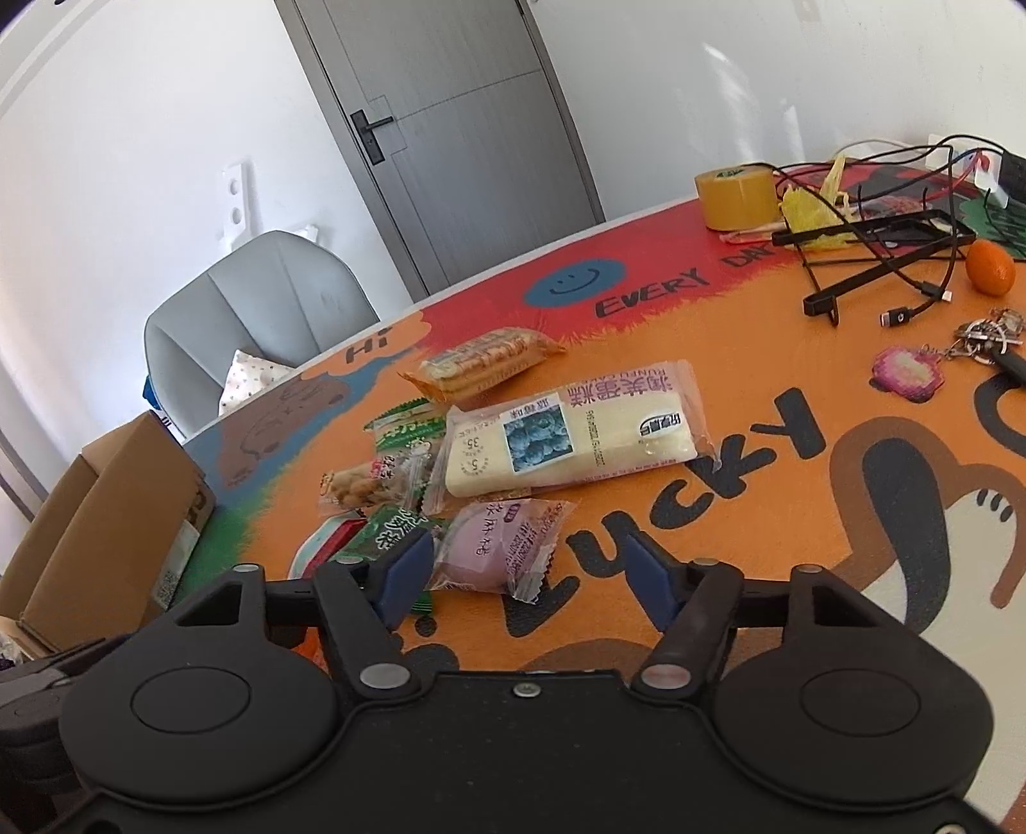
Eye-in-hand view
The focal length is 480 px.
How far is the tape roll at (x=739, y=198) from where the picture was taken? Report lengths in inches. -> 14.5 inches from the camera.
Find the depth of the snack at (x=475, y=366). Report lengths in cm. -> It's 28.0 centimeters away.
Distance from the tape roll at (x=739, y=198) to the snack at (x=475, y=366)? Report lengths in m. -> Looks like 0.293 meters.
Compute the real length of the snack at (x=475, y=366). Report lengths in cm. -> It measures roughly 8.8 centimeters.
